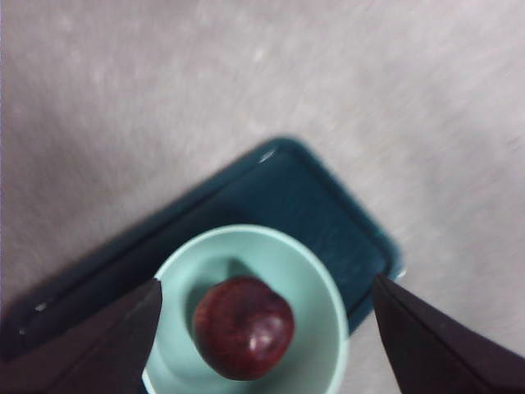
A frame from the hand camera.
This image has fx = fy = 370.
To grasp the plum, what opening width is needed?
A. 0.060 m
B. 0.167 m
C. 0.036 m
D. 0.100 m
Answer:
A
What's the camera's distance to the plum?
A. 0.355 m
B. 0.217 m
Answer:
B
